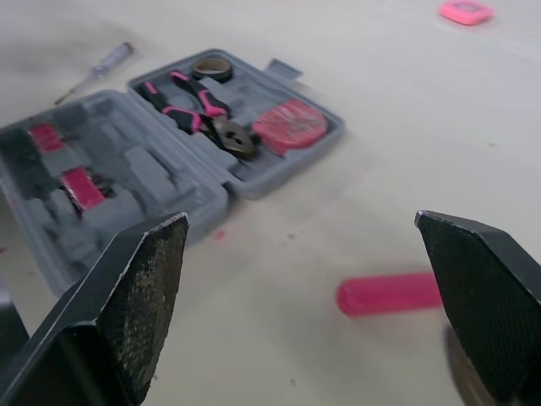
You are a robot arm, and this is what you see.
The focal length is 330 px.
Find which of pixel (345, 135) and pixel (134, 172) lies farther from the camera.
[A] pixel (345, 135) [B] pixel (134, 172)
=> [A]
Of pixel (221, 88) and pixel (492, 297), which sits deeper in the scene?
[A] pixel (221, 88) [B] pixel (492, 297)
=> [A]
Camera distance of pixel (262, 268)?
[A] 21.2 cm [B] 11.6 cm
=> [A]
Looking at this photo, what's the depth of pixel (332, 266)?
[A] 21.3 cm [B] 13.7 cm [C] 33.0 cm
=> [A]
Please report the distance between the lens and pixel (254, 147).
[A] 26.3 cm [B] 55.1 cm
=> [A]
how far between pixel (254, 147) and pixel (221, 88)
[A] 9.6 cm [B] 4.7 cm
=> [A]
What is the true 3D distance from pixel (134, 172) to pixel (345, 135)?
[A] 8.4 cm [B] 39.5 cm [C] 3.9 cm [D] 18.2 cm
=> [D]
